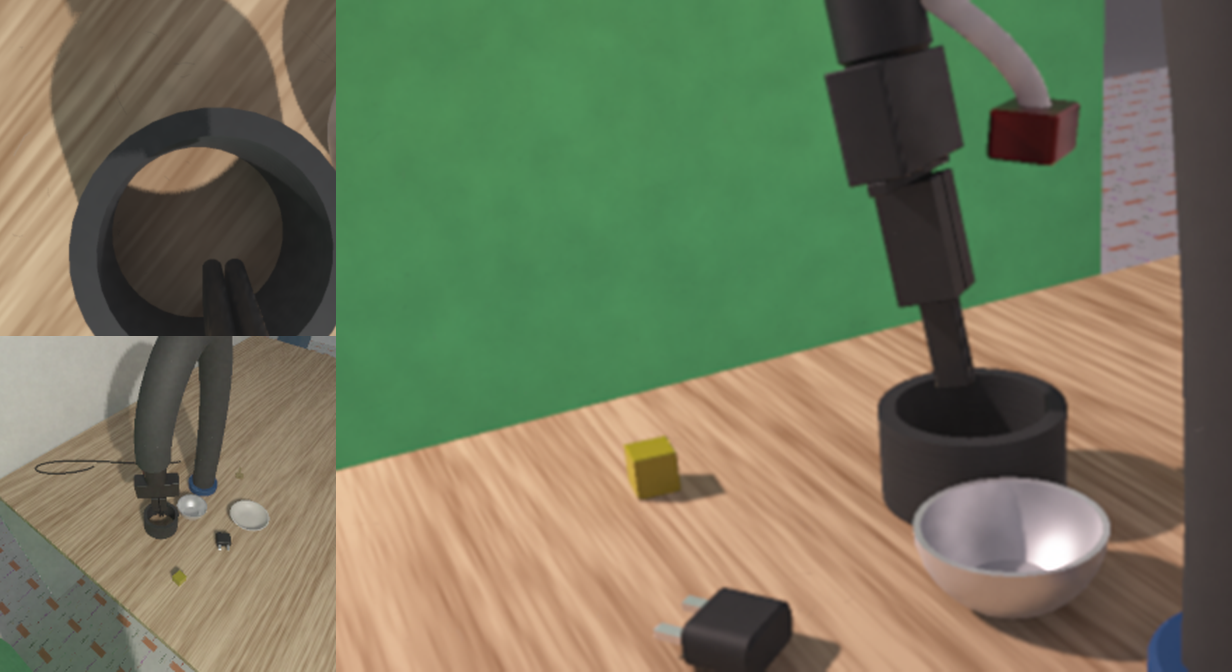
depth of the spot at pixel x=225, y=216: 17 centimeters
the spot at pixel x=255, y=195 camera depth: 17 centimeters
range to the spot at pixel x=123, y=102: 17 centimeters
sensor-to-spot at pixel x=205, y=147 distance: 17 centimeters
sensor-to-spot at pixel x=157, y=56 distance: 17 centimeters
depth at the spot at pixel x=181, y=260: 17 centimeters
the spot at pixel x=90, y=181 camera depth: 12 centimeters
